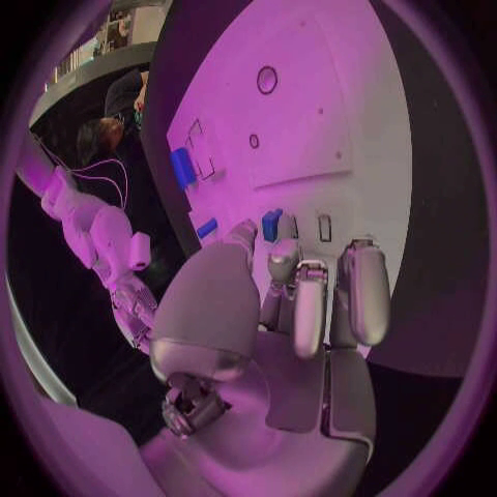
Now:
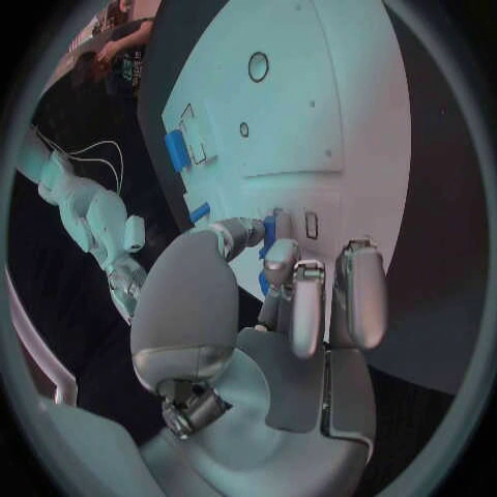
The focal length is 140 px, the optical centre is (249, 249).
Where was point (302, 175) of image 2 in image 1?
[313, 180]
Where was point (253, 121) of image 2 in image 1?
[262, 132]
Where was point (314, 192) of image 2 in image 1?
[325, 195]
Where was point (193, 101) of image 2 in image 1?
[200, 118]
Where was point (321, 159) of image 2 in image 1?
[332, 162]
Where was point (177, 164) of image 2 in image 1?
[183, 181]
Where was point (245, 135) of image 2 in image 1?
[255, 146]
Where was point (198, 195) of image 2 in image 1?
[204, 211]
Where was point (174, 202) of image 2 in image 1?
[178, 221]
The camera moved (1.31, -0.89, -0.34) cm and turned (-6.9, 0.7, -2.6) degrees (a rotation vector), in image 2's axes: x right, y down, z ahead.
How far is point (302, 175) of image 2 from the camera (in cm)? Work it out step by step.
Match in image 1: (313, 180)
Lens distortion: too large to triangulate
Depth ≈ 11.2 cm
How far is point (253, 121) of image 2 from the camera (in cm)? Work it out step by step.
Match in image 1: (262, 132)
Lens distortion: too large to triangulate
Depth ≈ 11.1 cm
